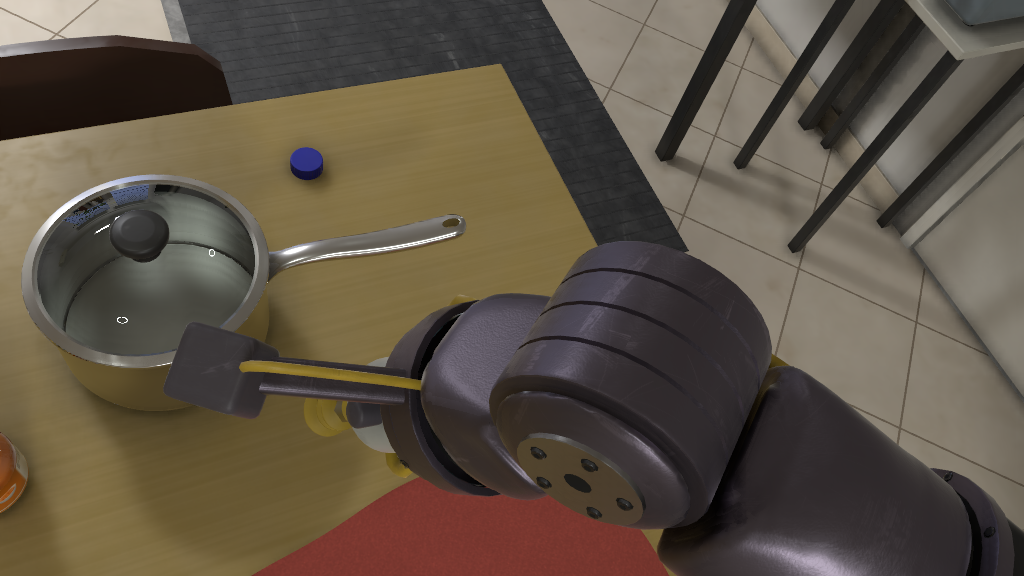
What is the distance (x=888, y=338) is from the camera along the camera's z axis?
6.008ft

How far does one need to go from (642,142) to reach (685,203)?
196mm

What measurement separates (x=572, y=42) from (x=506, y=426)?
6.699 feet

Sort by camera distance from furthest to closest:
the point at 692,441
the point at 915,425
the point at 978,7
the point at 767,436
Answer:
the point at 915,425 > the point at 978,7 > the point at 767,436 > the point at 692,441

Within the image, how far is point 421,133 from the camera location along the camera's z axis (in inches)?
35.32

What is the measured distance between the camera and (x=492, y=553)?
67.4 centimetres

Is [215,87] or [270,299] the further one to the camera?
[215,87]

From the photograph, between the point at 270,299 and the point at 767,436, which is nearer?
the point at 767,436

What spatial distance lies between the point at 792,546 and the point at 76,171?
777 millimetres

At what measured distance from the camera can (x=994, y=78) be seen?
1691 mm

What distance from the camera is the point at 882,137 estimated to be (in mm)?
1593

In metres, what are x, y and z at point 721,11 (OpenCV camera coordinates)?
(0.593, -0.783, 2.337)

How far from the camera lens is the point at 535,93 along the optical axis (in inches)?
79.60

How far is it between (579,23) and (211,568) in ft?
6.100

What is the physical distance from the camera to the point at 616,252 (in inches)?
9.36

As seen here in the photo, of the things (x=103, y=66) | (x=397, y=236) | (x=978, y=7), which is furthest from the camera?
(x=978, y=7)

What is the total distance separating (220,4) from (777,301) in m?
1.478

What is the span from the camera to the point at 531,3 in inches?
86.46

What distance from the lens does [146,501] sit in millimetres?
646

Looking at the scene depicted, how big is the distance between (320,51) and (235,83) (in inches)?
8.68

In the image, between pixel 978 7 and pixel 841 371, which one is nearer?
pixel 978 7

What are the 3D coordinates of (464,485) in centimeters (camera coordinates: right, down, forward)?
(-1.6, 6.7, 28.2)

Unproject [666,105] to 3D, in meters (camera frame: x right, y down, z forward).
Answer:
(0.391, -0.462, 2.091)
